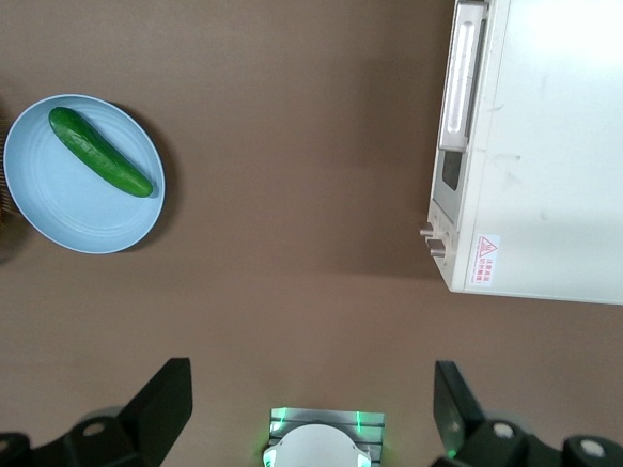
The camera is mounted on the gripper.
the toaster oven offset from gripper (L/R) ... 22.0 cm right
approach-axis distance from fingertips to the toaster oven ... 23.7 cm
